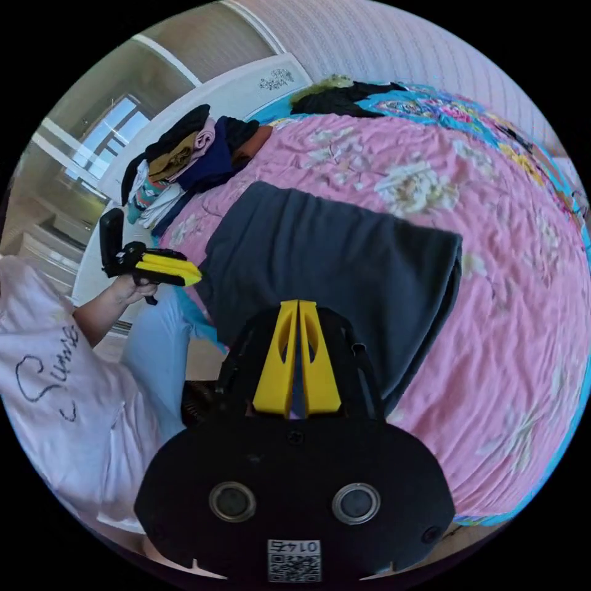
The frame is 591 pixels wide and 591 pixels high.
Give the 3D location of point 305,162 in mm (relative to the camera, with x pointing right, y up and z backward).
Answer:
(29, 393, -397)

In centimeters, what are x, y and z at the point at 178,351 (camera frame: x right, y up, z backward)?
(-37.1, -15.9, -46.7)

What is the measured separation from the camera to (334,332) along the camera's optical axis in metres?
0.090

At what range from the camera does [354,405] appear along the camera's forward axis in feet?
0.188

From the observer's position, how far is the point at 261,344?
83mm

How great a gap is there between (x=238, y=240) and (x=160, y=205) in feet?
2.175

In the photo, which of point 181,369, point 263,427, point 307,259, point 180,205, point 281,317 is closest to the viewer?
point 263,427

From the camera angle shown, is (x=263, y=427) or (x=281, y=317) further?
(x=281, y=317)

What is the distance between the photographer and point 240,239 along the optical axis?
35.8 centimetres

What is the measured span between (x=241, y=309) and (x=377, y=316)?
23.5 cm

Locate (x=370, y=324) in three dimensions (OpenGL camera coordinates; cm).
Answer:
(9.7, -3.0, -20.8)

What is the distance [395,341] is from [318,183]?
37.4cm

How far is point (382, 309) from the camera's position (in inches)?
7.92

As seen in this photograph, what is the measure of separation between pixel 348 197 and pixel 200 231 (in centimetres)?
45.5

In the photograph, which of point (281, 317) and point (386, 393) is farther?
point (386, 393)

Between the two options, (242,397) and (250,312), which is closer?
(242,397)

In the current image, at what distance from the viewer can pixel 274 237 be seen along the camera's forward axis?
0.319 m

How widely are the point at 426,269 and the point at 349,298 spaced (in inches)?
4.51

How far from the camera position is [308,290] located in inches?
10.53

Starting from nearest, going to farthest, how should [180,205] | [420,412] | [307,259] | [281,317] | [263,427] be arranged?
1. [263,427]
2. [281,317]
3. [420,412]
4. [307,259]
5. [180,205]

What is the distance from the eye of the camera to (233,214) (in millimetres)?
372

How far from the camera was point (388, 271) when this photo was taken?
0.691 ft

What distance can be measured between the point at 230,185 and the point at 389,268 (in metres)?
0.595
